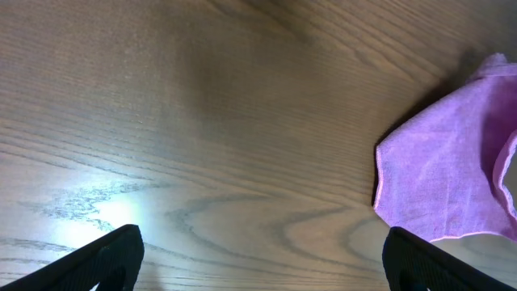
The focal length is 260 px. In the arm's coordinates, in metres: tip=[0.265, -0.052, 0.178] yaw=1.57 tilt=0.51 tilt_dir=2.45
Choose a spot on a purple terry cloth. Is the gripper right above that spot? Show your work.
Purple terry cloth: pixel (444, 157)
Where the gripper would land: (199, 165)
Error right in the picture ≈ 0.347 m
Error up in the picture ≈ 0.000 m
Picture right, in the arm's axes = (cos(yaw), sin(yaw)) = (cos(1.57), sin(1.57)) = (0.001, 1.000)
Picture up, in the arm's axes = (-sin(yaw), cos(yaw)) = (-1.000, 0.001)
Move = error right × picture right + error up × picture up = 0.347 × (0.001, 1.000) + 0.000 × (-1.000, 0.001) = (0.000, 0.347) m
Goal = tip + move = (0.265, -0.052) + (0.000, 0.347) = (0.265, 0.295) m
Length of the move = √(0.000² + 0.347²) = 0.347 m
Lined up (within 0.02 m)? 0.347 ≥ 0.02, so no
